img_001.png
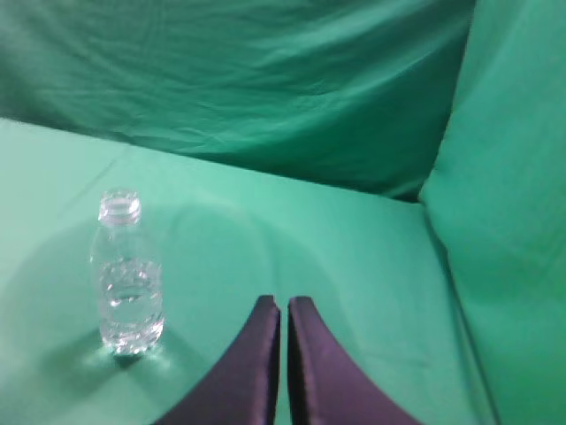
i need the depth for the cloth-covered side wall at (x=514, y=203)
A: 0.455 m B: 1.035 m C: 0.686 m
A: 0.455 m
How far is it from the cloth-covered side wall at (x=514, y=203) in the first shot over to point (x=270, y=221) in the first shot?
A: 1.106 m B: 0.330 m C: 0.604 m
B: 0.330 m
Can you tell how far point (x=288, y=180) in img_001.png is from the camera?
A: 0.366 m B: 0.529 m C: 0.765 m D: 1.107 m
C: 0.765 m
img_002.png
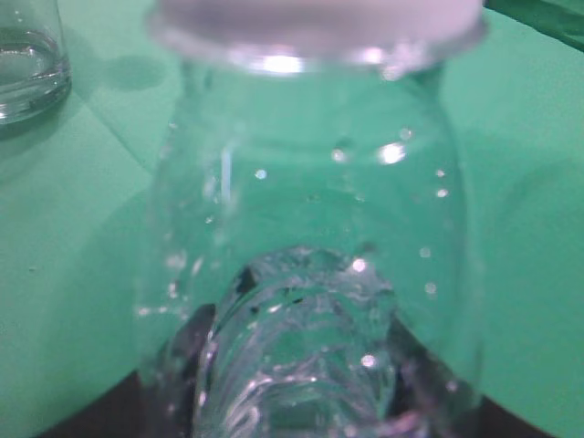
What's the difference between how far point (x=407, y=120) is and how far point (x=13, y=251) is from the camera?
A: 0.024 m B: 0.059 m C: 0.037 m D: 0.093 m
D: 0.093 m
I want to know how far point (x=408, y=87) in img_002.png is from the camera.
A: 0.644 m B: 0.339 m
B: 0.339 m
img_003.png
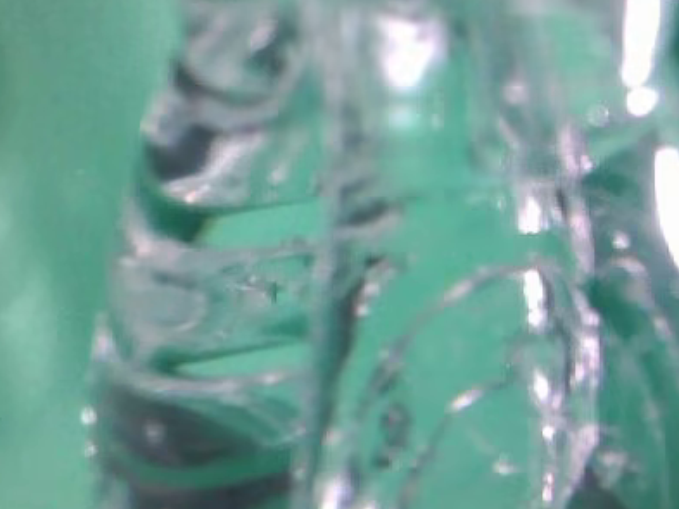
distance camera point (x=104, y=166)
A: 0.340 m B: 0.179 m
B: 0.179 m
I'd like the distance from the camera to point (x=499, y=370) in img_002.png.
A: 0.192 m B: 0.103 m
A: 0.192 m
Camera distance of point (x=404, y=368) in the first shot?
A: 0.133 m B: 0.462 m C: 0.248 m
B: 0.462 m
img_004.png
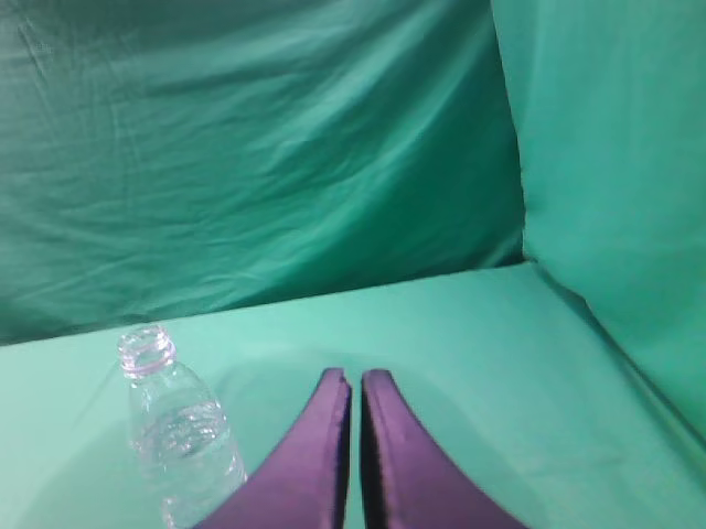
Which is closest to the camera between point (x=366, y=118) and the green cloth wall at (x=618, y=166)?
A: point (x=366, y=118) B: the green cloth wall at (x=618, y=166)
B: the green cloth wall at (x=618, y=166)
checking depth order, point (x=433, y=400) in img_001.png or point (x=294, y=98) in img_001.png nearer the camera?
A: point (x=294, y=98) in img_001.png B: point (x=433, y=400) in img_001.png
B: point (x=433, y=400) in img_001.png
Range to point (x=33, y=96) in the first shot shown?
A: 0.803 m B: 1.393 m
A: 0.803 m
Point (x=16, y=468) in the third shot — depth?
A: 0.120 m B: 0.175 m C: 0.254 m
B: 0.175 m
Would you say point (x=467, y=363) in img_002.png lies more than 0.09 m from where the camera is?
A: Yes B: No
A: Yes
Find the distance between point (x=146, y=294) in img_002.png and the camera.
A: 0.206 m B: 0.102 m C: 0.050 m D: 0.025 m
A: 0.206 m
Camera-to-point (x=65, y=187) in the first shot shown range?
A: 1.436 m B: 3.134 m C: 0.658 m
C: 0.658 m
